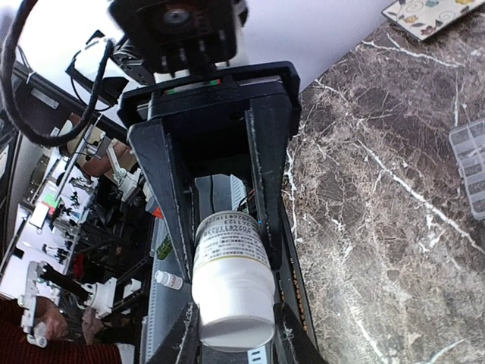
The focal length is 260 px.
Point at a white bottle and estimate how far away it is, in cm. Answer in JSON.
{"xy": [165, 278], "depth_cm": 57.7}
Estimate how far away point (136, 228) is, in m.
3.298
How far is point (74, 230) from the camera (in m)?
2.759
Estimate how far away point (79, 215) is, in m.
3.170
